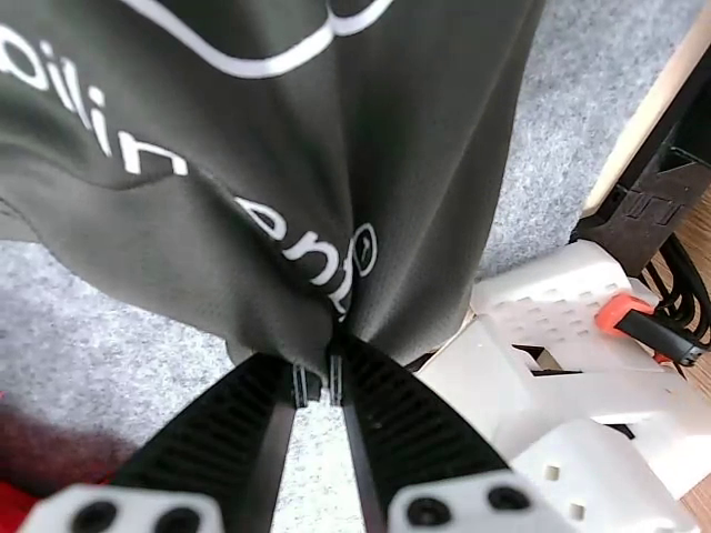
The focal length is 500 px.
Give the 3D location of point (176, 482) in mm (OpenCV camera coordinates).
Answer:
(-26, 35, 81)

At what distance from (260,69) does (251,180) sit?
2.4cm

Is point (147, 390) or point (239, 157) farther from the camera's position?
point (147, 390)

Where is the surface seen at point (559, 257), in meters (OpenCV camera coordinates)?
(0.084, -0.001, 0.196)

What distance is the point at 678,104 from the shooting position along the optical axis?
174 mm

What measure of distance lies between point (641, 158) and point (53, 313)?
21.5 centimetres

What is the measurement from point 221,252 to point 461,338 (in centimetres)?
11.0

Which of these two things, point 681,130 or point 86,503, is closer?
point 86,503

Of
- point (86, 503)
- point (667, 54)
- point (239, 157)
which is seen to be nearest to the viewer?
point (86, 503)

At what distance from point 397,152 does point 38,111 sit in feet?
0.278

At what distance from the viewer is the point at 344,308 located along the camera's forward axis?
137mm

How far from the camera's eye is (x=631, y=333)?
204 mm

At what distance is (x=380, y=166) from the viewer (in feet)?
0.432

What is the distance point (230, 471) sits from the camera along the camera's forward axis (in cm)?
8.5

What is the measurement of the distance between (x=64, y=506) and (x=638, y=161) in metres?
0.200

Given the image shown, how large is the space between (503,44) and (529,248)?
0.294 ft

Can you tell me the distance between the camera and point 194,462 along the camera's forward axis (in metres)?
0.085

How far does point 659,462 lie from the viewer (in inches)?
7.30

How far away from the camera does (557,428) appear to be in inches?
5.97

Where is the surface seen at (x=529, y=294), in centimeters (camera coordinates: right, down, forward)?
(7.1, 1.3, 19.3)

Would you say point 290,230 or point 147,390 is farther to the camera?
point 147,390

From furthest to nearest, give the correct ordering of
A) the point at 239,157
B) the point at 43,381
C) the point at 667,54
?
the point at 43,381, the point at 667,54, the point at 239,157

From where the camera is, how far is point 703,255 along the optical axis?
10.19 inches
